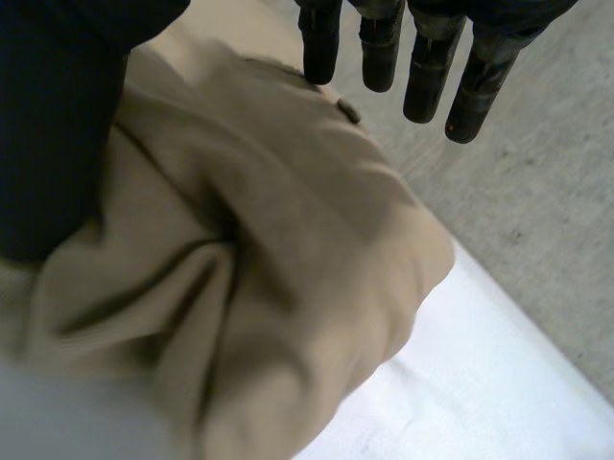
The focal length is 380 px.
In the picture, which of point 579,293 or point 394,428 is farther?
point 579,293

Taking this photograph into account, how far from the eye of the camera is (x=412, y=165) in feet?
2.297

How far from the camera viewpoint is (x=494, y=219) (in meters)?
0.624

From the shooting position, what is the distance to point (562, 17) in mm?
578

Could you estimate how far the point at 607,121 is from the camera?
547 millimetres

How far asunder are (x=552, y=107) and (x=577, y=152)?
0.080m

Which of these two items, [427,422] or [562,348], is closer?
[427,422]

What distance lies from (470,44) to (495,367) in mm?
568

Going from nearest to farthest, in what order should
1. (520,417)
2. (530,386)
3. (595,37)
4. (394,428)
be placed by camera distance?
(394,428) < (520,417) < (530,386) < (595,37)

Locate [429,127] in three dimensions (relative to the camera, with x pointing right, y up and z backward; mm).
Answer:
(228, 180, -684)

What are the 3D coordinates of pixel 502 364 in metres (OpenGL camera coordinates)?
(0.164, -0.114, -0.310)

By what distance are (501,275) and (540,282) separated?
0.184 feet

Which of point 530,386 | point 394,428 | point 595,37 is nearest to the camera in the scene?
point 394,428

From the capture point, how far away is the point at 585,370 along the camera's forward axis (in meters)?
0.556

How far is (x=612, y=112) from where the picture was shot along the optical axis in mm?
544

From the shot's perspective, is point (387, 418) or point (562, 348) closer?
point (387, 418)

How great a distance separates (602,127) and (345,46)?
0.474 m

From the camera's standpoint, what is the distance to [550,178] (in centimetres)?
58.3

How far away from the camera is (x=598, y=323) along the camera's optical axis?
1.798 feet

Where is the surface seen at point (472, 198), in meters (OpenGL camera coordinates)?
(0.288, 0.048, -0.643)

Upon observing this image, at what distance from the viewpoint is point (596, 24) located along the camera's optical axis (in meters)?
0.556

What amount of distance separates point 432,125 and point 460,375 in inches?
21.25

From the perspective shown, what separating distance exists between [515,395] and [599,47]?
1.813 ft
